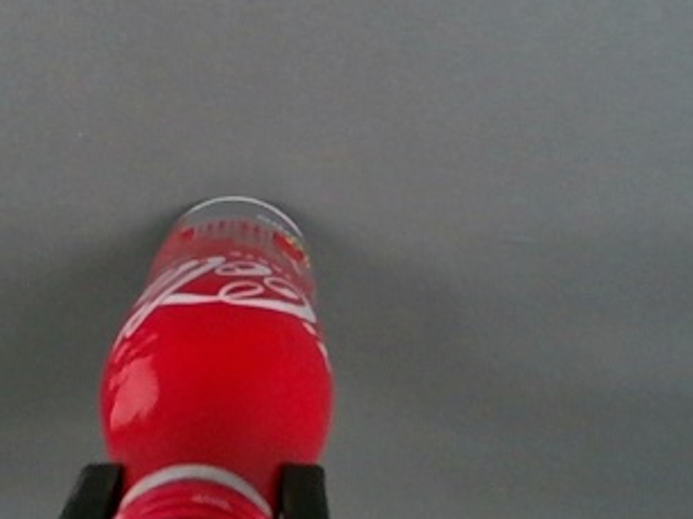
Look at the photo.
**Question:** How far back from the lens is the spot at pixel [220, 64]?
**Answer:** Around 0.287 m.

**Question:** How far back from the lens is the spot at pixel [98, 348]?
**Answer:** Around 0.304 m.

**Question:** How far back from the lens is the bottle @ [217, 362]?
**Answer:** Around 0.175 m.

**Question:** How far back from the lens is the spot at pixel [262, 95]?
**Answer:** Around 0.291 m.

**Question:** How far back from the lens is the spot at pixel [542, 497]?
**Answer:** Around 0.343 m.

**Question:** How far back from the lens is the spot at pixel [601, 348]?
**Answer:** Around 0.332 m.

